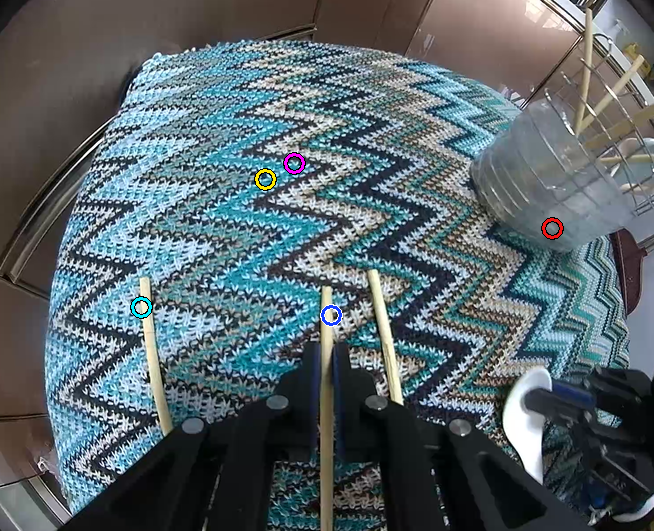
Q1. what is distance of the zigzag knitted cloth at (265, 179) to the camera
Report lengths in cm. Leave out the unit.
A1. 14.6

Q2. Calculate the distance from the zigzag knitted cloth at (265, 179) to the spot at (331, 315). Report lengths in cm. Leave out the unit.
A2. 8.4

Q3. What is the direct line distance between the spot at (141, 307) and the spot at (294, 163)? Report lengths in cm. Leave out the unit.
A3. 11.6

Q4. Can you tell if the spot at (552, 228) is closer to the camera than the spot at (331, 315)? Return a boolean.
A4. False

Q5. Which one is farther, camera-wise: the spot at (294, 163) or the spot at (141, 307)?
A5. spot at (294, 163)

